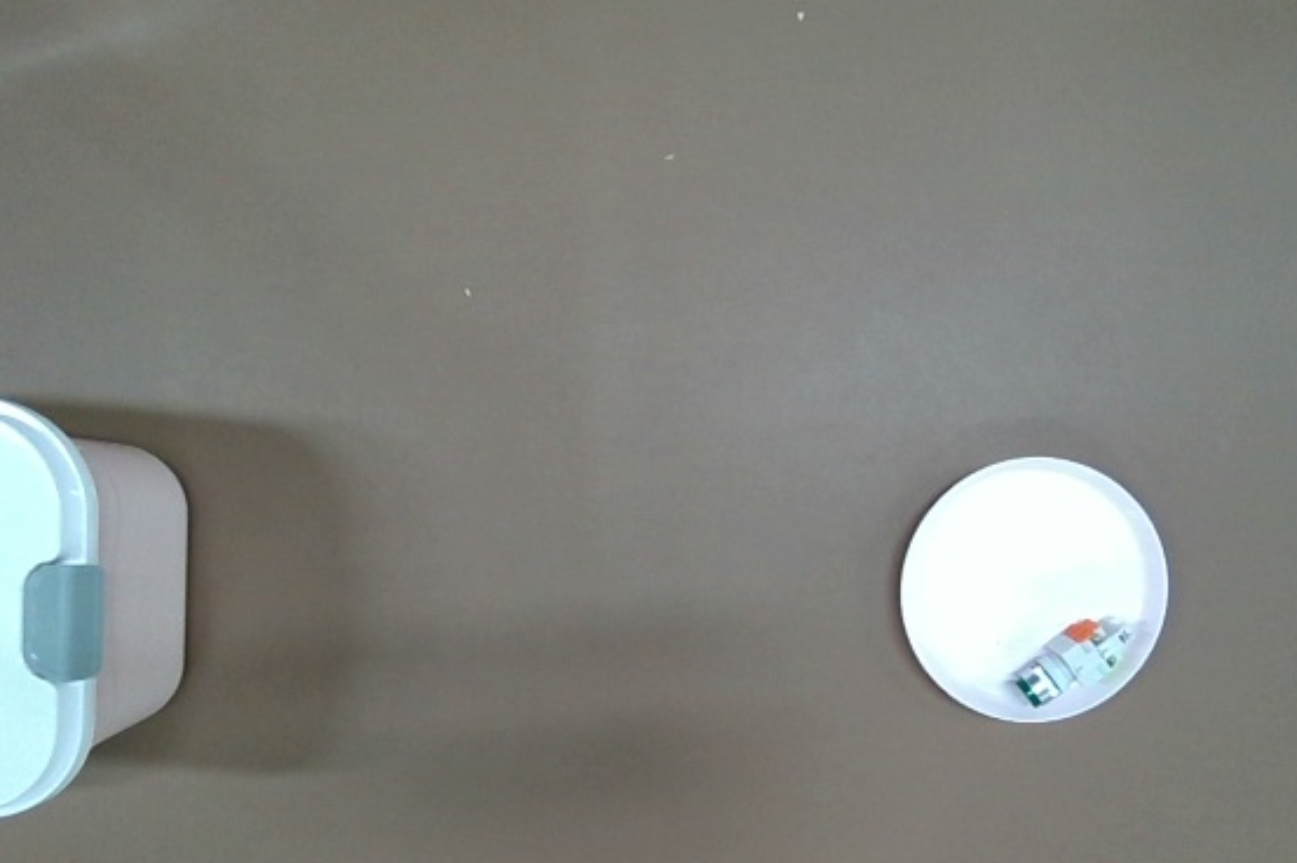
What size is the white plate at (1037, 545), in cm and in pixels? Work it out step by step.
True size ≈ 18.3 cm
Edge pixels: (901, 589), (1166, 589)
Size in pixels = 1166 − 901 = 265 px
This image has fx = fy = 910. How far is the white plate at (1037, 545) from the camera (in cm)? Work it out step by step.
Depth = focal length × true size / size in pixels = 910 × 18.3 / 265 = 62.8 cm
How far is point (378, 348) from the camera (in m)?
0.637
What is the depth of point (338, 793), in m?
0.665
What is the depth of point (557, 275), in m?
0.630
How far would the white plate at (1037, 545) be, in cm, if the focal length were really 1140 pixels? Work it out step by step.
Depth = focal length × true size / size in pixels = 1140 × 18.3 / 265 = 78.7 cm
